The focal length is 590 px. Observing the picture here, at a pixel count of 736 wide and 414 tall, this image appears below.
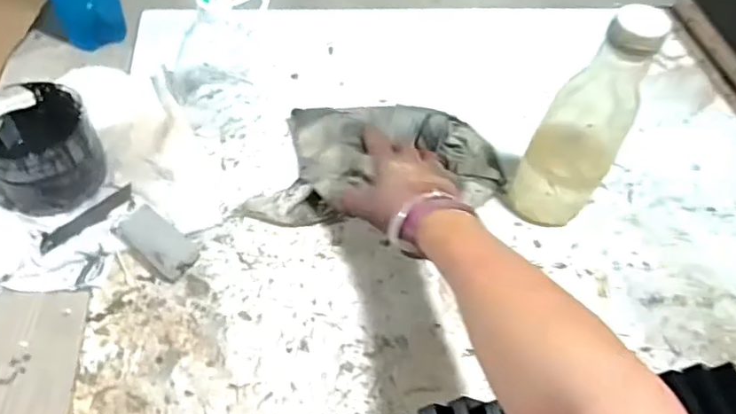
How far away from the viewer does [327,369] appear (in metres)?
0.501

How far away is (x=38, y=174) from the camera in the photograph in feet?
1.666

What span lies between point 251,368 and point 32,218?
270 millimetres

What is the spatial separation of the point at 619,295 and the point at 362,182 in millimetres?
268

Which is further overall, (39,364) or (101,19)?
(101,19)

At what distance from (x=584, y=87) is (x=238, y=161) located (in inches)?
13.64

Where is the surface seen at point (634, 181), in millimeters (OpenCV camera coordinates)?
(294, -29, 681)

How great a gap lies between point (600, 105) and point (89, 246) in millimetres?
475

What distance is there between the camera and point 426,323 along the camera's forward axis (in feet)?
1.746

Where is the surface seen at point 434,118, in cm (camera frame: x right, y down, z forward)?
(6.8, -9.3, 62.4)

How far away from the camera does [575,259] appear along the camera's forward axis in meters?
0.604

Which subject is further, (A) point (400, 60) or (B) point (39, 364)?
(A) point (400, 60)

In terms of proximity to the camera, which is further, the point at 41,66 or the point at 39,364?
the point at 41,66

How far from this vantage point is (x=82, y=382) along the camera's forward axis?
46.9 centimetres

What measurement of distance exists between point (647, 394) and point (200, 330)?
1.155ft

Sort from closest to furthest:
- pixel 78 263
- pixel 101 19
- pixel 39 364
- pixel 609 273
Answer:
pixel 39 364 → pixel 78 263 → pixel 609 273 → pixel 101 19

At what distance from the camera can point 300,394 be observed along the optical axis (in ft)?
1.582

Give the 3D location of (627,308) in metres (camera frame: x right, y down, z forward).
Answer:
(0.242, 0.096, 0.578)

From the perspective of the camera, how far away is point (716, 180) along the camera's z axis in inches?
27.62

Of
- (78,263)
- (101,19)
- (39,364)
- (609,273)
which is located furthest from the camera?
(101,19)

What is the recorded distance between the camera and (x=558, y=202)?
579 mm

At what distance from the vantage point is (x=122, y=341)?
1.613ft
